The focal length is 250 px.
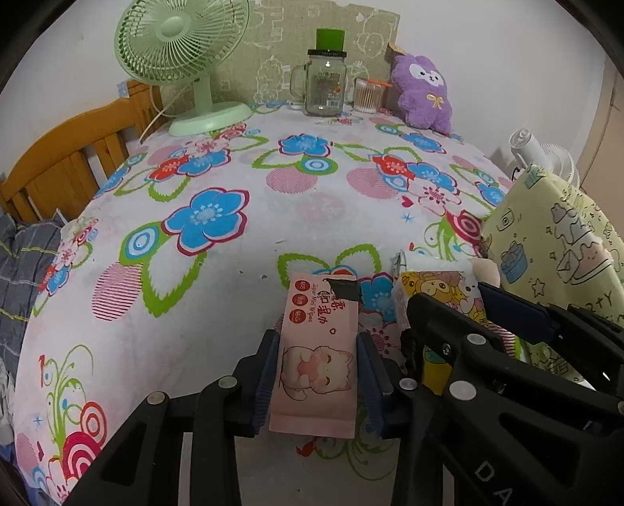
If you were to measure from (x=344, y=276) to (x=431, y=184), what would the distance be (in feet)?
0.646

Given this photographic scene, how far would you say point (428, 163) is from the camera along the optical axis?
0.308 meters

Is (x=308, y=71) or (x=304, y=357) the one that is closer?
(x=304, y=357)

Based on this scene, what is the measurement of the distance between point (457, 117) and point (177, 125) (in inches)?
28.17

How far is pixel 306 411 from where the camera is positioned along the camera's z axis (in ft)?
0.301

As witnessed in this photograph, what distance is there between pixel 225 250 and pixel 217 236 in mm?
19

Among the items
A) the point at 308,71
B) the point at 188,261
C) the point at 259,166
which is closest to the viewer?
the point at 188,261

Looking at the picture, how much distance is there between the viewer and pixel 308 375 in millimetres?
102

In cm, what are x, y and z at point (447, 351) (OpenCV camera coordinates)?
(4.9, 3.5, 7.4)

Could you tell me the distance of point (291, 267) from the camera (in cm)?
16.9

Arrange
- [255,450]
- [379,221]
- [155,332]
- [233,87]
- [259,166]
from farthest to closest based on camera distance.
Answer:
[233,87] → [259,166] → [379,221] → [155,332] → [255,450]

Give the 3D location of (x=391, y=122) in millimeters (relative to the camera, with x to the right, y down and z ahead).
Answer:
(159, -272, 433)

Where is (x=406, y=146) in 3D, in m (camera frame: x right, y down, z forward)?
(0.148, -0.171, 0.342)

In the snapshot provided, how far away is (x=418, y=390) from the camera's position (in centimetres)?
6.5

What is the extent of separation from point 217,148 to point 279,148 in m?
0.094

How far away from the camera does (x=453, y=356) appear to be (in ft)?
0.226

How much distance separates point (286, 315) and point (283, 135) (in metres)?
0.302

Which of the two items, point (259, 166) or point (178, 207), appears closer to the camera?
point (178, 207)

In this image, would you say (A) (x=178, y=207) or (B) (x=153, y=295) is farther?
(A) (x=178, y=207)

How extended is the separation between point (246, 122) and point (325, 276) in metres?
0.376

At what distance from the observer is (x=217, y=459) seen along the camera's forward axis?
0.040 metres

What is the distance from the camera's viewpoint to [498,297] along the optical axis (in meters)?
0.100

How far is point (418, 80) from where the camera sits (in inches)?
15.35
